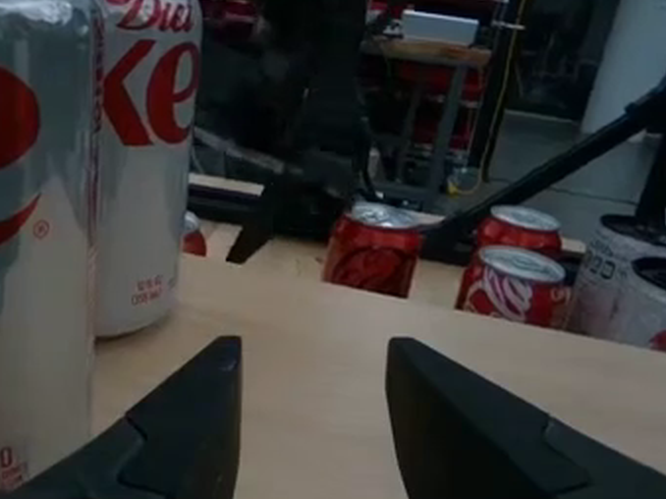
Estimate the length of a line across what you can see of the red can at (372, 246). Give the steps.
True size ≈ 6.1 cm
Opposite edges: (330, 238), (416, 256)
Apparent size = √((416 - 330)² + (256 - 238)²) = 88 px
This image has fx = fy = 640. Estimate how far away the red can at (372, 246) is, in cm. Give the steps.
Distance from the camera = focal length × true size / apparent size = 640 × 6.1 / 88 = 44.4 cm
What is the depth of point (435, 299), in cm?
63.0
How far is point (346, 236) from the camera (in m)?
0.440
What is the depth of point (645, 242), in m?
0.370
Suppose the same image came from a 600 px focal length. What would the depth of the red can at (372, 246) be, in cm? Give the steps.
Distance from the camera = focal length × true size / apparent size = 600 × 6.1 / 88 = 41.6 cm
